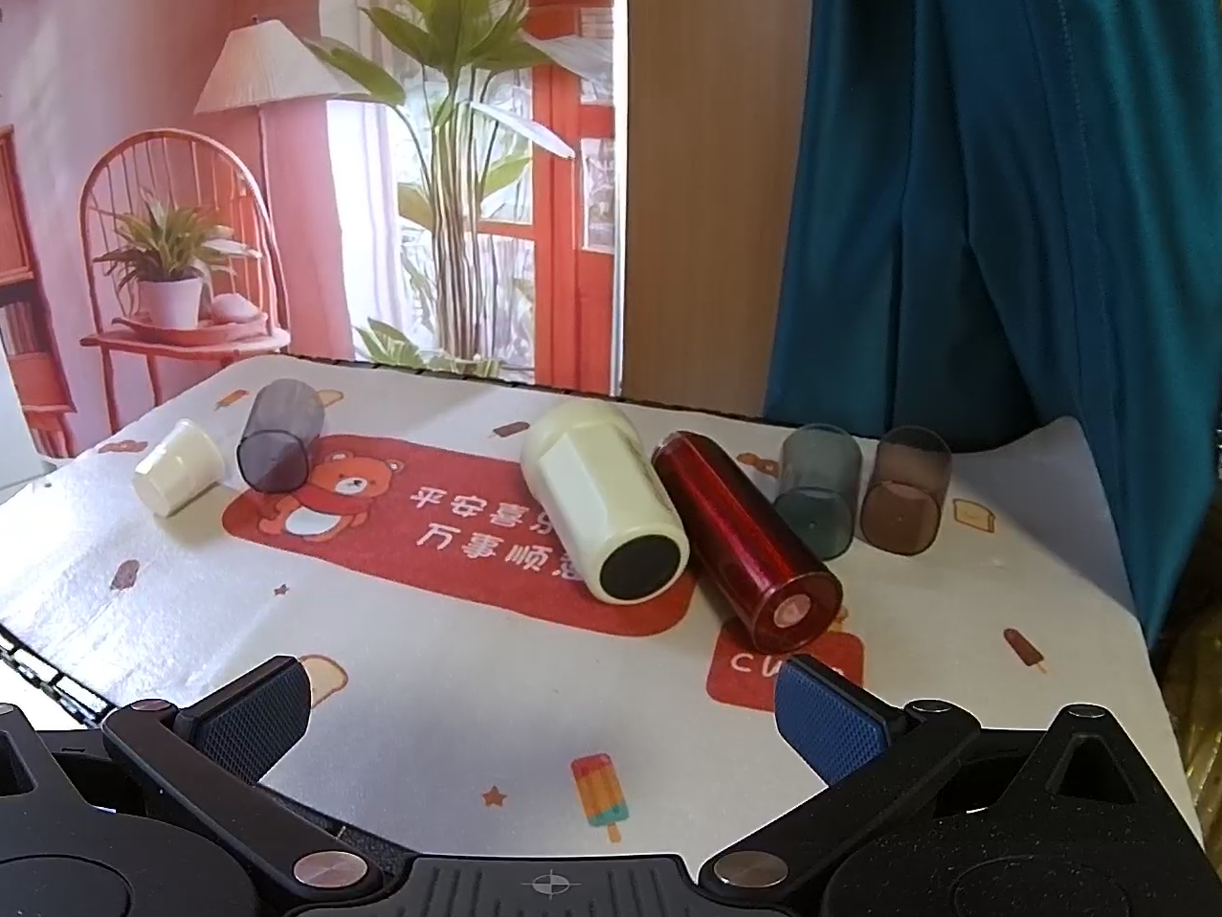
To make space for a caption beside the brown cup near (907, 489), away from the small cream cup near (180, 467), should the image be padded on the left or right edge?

right

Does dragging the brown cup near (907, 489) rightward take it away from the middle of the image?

yes

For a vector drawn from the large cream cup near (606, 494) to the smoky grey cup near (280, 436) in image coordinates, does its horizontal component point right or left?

left

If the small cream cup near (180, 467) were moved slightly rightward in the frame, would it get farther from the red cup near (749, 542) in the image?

no

